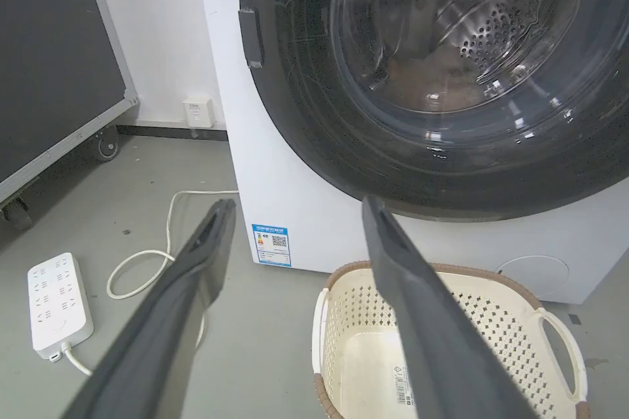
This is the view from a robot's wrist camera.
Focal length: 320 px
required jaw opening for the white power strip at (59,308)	11.3 centimeters
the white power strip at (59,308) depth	60.8 centimeters
